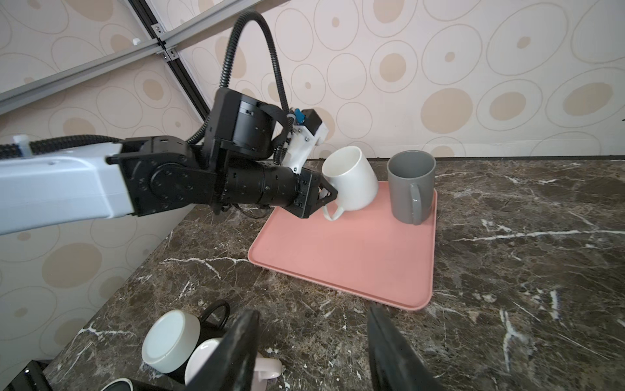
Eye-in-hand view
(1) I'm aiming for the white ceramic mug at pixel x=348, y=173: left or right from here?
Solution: Right
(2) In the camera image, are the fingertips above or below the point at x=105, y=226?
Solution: Below
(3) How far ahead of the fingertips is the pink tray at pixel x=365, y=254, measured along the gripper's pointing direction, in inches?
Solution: 10.5 in
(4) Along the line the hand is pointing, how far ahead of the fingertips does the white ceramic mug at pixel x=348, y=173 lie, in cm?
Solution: 29.2 cm
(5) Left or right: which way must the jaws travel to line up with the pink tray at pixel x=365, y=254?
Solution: Right
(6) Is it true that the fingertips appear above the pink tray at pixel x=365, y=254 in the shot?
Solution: No
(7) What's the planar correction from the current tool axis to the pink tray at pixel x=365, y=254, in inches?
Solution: Right: 4.2 in and down: 8.0 in
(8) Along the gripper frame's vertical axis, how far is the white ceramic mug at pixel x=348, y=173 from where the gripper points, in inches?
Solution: Down: 2.2 in
